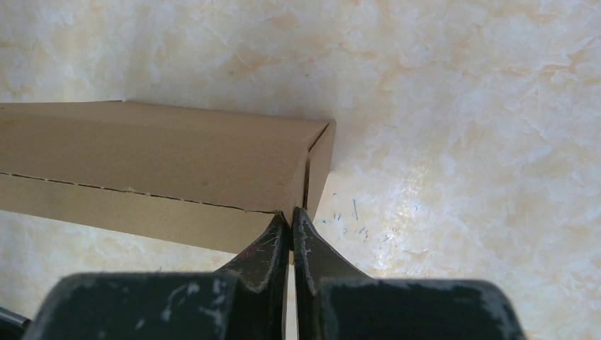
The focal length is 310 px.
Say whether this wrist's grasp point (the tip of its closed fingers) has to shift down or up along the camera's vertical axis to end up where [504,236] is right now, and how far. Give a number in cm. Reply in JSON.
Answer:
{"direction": "down", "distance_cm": 4.9}

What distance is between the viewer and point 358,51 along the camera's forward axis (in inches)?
12.59

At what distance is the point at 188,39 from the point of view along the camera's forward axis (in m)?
0.348

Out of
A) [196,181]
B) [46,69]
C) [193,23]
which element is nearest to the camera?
[196,181]

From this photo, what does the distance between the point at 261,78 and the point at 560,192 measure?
1.105 feet

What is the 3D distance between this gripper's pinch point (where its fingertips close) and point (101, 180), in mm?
113

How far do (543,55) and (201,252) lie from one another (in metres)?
0.435

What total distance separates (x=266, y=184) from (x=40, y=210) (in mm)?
140

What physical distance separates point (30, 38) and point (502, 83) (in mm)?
552

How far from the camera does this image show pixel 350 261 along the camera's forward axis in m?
0.362

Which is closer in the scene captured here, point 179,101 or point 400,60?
point 400,60

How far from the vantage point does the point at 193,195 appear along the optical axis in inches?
6.38

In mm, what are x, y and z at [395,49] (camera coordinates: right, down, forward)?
(98, -126, 314)

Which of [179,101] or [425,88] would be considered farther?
[179,101]

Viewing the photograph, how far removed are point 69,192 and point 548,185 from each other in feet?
1.351

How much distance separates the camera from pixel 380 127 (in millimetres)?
330

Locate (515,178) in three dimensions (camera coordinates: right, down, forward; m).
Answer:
(0.224, 0.006, 0.316)

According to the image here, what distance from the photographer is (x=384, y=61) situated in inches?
12.50

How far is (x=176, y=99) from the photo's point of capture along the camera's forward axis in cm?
36.3

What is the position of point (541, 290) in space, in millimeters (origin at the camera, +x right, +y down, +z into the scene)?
(263, 129, 332)

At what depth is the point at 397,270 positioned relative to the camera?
35.5 cm

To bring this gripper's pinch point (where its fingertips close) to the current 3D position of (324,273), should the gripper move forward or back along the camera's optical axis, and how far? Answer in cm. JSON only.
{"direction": "back", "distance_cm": 7.3}

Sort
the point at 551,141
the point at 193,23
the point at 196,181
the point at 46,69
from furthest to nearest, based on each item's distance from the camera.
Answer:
the point at 46,69 → the point at 193,23 → the point at 551,141 → the point at 196,181

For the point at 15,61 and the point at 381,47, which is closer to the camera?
the point at 381,47

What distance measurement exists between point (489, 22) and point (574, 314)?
0.324 m

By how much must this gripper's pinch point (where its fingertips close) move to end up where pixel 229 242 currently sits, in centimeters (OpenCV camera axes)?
(-3.4, 1.8, 1.6)

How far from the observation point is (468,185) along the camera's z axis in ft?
1.067
